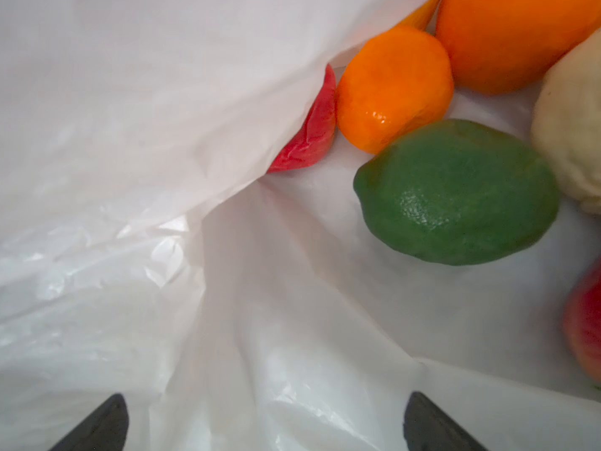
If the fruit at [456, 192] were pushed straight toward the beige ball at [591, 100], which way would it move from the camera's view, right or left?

right

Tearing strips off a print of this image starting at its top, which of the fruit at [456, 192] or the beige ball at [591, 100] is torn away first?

the beige ball

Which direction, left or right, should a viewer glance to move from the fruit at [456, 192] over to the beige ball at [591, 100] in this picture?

right

